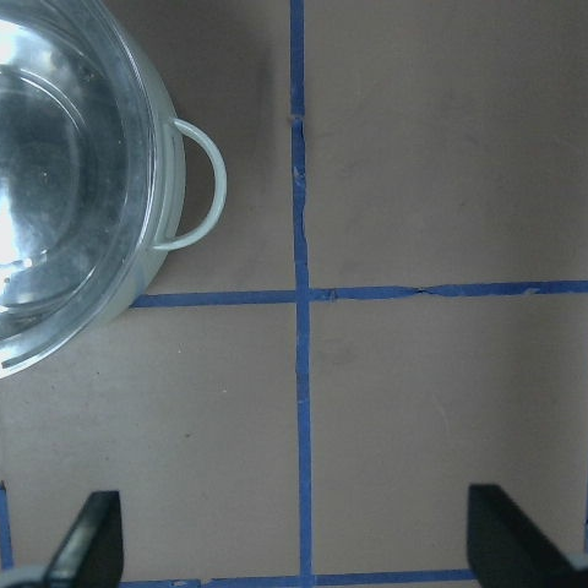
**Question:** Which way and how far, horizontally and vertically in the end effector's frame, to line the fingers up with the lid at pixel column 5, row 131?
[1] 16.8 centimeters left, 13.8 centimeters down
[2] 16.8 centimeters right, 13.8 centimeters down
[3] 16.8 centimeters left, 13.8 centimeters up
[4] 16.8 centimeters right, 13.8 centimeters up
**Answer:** [3]

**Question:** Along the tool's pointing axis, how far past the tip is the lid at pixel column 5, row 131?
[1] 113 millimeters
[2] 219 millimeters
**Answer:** [2]

